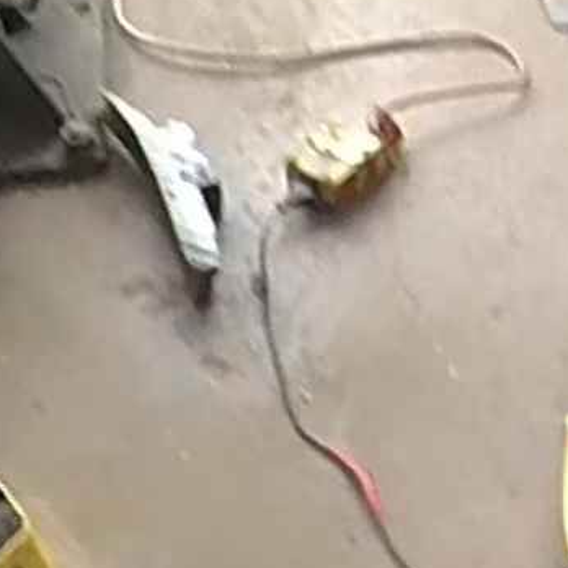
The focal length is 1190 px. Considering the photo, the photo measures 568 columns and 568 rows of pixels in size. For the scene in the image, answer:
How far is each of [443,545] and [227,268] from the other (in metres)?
0.355

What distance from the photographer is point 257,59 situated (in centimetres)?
136.7

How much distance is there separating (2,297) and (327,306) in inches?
11.99

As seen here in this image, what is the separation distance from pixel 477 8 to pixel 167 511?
0.773 metres

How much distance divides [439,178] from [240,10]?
1.322ft

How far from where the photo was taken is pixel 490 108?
1262mm

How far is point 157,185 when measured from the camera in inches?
46.39

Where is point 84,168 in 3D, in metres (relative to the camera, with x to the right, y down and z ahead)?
(-0.202, -0.117, 1.252)

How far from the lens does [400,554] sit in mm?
913

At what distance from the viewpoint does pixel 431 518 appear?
3.060ft

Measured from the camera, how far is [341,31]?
1423mm

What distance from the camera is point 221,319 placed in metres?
1.098

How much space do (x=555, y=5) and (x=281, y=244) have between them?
53.9cm

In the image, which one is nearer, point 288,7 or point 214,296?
point 214,296

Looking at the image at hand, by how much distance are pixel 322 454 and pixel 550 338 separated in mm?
241

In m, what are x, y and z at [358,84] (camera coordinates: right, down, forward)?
(0.083, -0.221, 1.326)

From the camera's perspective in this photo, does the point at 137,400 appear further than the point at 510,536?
Yes

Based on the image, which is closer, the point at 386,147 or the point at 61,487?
the point at 61,487

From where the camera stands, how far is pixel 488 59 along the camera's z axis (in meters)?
1.365

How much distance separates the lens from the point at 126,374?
41.57 inches

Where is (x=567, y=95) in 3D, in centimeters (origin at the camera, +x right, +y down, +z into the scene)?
(31.5, -21.1, 131.1)

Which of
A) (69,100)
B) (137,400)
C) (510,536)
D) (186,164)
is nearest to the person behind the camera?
(510,536)

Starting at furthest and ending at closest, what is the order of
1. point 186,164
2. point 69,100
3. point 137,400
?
point 69,100
point 186,164
point 137,400
